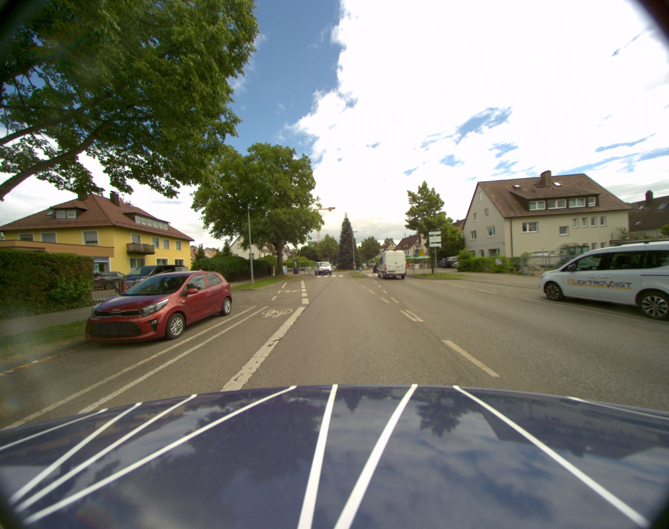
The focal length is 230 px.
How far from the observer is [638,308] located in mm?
5785

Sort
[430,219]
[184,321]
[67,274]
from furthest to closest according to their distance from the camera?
[430,219] → [67,274] → [184,321]

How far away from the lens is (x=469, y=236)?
38531 mm

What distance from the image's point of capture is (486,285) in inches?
586

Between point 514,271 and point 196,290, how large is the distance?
71.5 ft

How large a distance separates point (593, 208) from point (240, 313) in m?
41.2

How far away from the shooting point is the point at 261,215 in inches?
897

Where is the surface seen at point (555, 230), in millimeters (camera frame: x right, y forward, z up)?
(27100, 29051, 4517)

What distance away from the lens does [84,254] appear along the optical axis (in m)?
21.9

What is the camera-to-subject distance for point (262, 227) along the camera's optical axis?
20915 mm

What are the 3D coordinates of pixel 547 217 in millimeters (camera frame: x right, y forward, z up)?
(26173, 29069, 6122)

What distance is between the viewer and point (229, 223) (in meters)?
23.4

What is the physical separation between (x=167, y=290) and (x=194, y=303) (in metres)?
0.72

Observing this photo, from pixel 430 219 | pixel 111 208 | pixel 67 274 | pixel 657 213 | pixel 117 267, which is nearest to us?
pixel 67 274

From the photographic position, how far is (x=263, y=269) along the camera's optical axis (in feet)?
101

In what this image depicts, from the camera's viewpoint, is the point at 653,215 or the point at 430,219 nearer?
the point at 430,219

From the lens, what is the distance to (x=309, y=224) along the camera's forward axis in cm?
2353

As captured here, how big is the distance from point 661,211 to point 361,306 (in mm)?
49267

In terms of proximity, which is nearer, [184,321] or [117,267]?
[184,321]

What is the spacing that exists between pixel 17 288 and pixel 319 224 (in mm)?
25347

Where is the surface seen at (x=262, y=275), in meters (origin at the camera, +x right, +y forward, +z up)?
(-9.30, 29.76, -1.10)

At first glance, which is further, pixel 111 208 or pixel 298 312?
pixel 111 208

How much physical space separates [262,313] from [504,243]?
107ft
